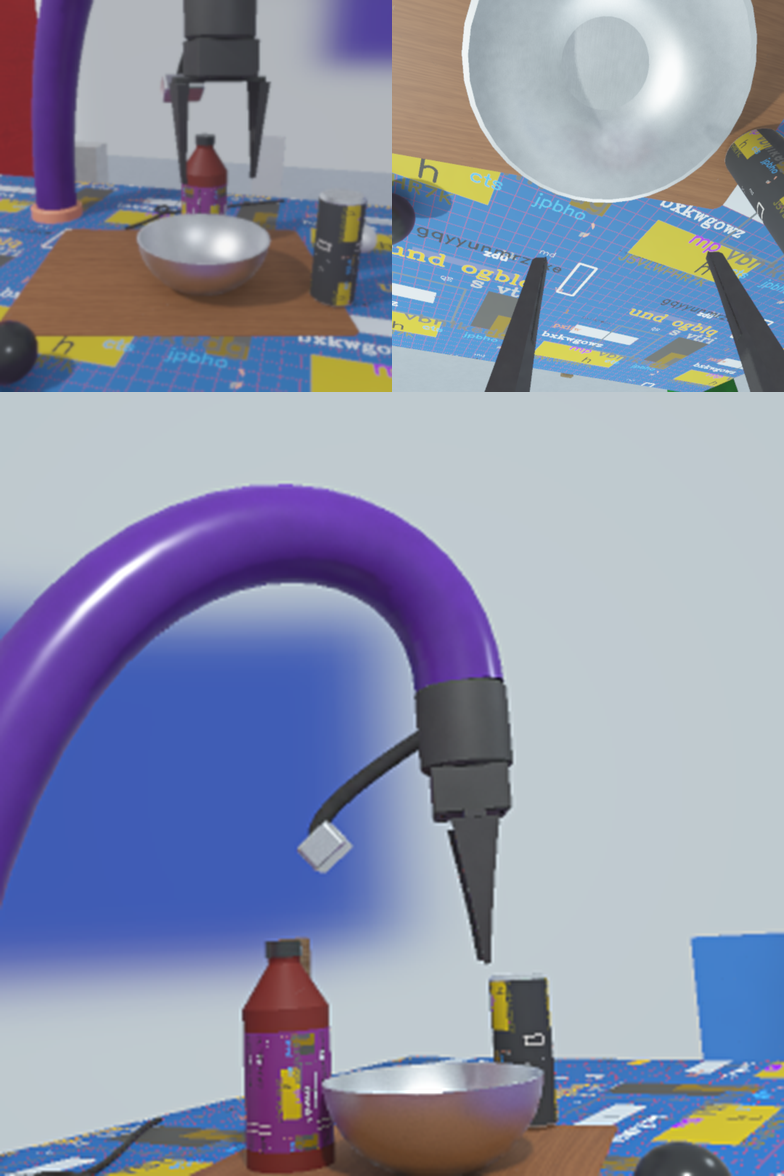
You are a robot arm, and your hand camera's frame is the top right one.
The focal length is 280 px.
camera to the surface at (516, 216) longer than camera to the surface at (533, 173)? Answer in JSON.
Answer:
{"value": true}
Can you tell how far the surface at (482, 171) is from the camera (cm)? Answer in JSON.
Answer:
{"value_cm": 28.5}
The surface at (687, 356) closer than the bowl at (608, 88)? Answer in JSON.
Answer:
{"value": false}
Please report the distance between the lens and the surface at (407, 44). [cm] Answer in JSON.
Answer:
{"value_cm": 21.1}
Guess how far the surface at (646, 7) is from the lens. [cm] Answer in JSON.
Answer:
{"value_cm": 18.7}
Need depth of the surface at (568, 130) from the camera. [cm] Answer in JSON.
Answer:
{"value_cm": 23.8}
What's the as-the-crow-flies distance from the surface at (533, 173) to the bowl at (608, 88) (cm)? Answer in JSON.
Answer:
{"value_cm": 9.1}
